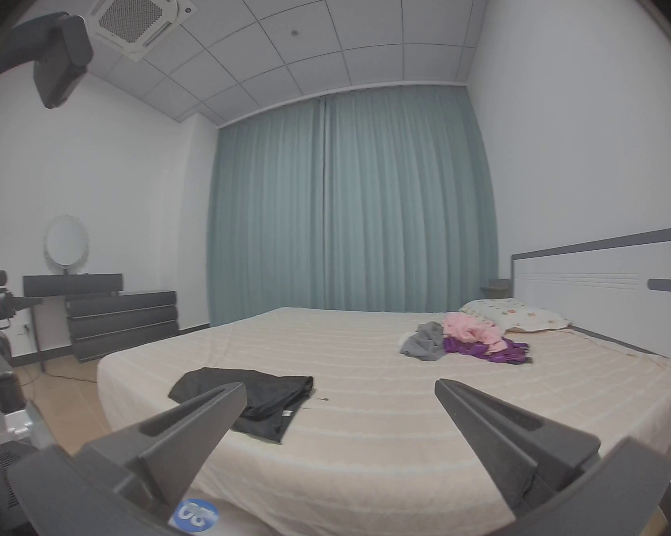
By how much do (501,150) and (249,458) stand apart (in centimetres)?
237.6

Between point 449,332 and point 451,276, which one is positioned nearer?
point 449,332

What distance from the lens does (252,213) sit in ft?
7.619

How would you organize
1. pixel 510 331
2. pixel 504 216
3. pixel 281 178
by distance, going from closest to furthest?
1. pixel 510 331
2. pixel 504 216
3. pixel 281 178

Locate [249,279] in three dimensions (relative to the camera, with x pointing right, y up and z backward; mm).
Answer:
(-1007, -123, -2314)

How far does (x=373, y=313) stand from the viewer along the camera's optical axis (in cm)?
152.5

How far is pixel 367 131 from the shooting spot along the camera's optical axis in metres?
1.981

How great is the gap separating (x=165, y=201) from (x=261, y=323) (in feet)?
7.719

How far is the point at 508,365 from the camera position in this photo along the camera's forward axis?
1.613 ft

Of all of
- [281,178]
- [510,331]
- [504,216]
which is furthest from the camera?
[281,178]

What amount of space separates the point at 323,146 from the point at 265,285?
1.660 meters

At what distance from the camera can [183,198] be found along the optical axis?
2141mm

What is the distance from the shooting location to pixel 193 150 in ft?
7.198

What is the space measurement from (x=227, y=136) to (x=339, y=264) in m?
2.516

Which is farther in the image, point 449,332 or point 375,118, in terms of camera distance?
point 375,118

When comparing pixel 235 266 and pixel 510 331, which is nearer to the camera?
pixel 510 331

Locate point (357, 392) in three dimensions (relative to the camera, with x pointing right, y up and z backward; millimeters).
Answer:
(55, -305, -458)

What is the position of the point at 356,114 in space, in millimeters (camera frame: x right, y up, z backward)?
(233, 1706, -2021)

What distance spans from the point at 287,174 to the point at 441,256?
6.022 ft

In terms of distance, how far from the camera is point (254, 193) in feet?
7.641

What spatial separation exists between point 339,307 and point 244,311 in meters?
1.179

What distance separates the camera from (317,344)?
32.19 inches

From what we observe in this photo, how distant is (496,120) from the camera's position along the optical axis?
4.354ft
